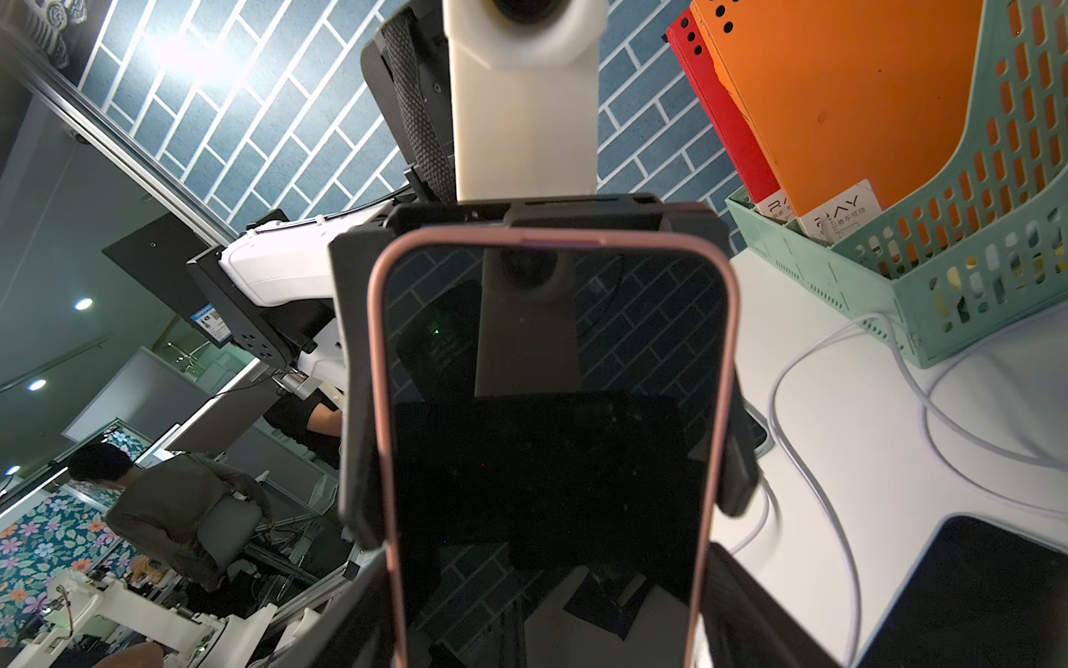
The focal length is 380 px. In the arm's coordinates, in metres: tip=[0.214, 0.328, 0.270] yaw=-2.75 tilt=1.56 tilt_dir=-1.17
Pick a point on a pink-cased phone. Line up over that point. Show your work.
Pink-cased phone: pixel (450, 235)
Spot straight below the gripper: (537, 555)
Gap right in the picture ≈ 0.032 m, after correcting for the viewing angle (in raw pixels, the point is left of the landing spot)
Gap up in the picture ≈ 0.007 m
Picture right, in the arm's axes = (cos(yaw), sin(yaw)) = (cos(-2.75), sin(-2.75)) = (-0.924, -0.382)
Picture up, in the arm's axes = (-sin(yaw), cos(yaw)) = (0.382, -0.924)
Move = gap right × picture right + gap up × picture up = 0.032 × (-0.924, -0.382) + 0.007 × (0.382, -0.924) = (-0.027, -0.019) m
Target = tip + move = (0.214, 0.328) + (-0.027, -0.019) = (0.187, 0.309) m
Distance to move = √((-0.027)² + (-0.019)²) = 0.033 m
Already lined up (within 0.02 m)? 0.033 ≥ 0.02, so no
